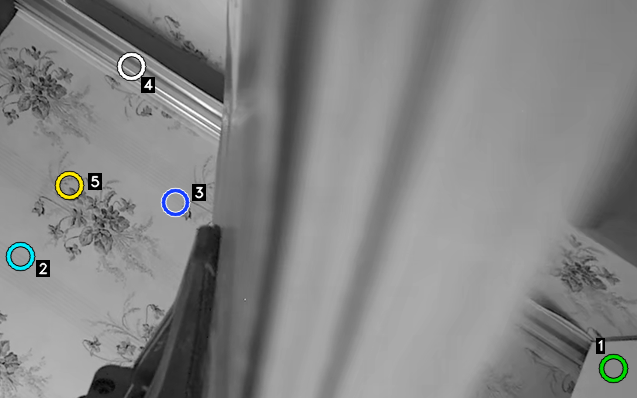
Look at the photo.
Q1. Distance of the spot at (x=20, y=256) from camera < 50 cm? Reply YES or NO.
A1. NO.

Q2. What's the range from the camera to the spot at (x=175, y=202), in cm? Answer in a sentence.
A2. Seen from the camera, the spot at (x=175, y=202) lies at a depth of 73.7 cm.

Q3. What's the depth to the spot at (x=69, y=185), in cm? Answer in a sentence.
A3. The spot at (x=69, y=185) is at a depth of 70.4 cm.

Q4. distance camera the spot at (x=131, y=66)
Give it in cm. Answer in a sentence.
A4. In camera coordinates, the spot at (x=131, y=66) has a depth of 74.0 cm.

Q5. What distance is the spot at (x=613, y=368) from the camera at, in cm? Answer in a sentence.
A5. From the viewpoint of this photo, the spot at (x=613, y=368) is 69.7 cm away.

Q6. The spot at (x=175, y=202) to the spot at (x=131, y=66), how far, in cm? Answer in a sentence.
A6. The spot at (x=175, y=202) and the spot at (x=131, y=66) sit about 19.6 cm from each other.

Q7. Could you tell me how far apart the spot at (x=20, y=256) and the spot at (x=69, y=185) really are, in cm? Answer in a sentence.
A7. A straight line from the spot at (x=20, y=256) to the spot at (x=69, y=185) would be 11.7 cm long.

